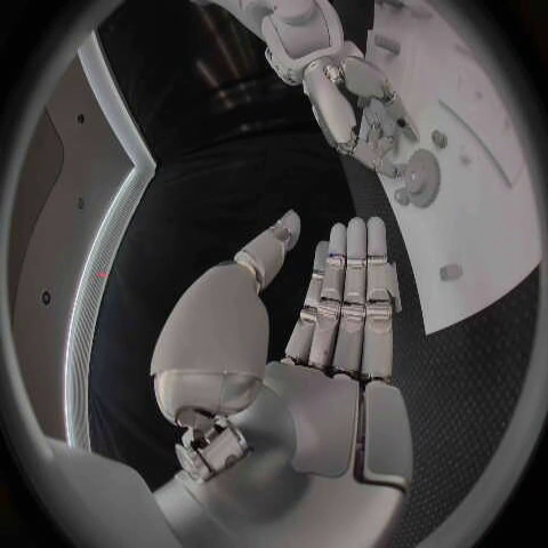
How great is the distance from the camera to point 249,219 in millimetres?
819

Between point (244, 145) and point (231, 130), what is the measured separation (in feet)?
0.599

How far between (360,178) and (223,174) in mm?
982

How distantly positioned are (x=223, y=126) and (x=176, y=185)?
1.881 ft

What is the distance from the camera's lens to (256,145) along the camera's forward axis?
3.700 feet

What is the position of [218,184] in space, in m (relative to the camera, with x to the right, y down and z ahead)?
(-0.409, -0.507, 0.981)

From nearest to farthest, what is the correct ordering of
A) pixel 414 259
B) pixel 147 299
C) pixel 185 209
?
1. pixel 414 259
2. pixel 147 299
3. pixel 185 209

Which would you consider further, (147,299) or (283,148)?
(283,148)

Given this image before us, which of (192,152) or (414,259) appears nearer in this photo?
(414,259)

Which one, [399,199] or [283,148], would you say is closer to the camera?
[399,199]

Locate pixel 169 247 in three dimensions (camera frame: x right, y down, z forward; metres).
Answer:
(-0.655, -0.133, 0.813)

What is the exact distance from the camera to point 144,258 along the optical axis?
0.807m

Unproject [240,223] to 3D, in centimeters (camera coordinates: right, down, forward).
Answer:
(-19.9, -22.4, 81.8)

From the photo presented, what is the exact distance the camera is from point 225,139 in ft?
3.870

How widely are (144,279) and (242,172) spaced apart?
2.824 feet

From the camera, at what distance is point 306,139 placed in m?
1.071

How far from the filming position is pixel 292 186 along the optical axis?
2.911ft

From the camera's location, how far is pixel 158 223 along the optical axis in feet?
2.992

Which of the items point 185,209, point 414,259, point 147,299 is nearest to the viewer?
point 414,259

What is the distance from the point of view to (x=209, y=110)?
932 millimetres

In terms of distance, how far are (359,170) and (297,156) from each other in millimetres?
788

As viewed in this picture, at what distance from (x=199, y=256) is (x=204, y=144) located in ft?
3.383

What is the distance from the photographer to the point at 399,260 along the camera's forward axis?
220 mm
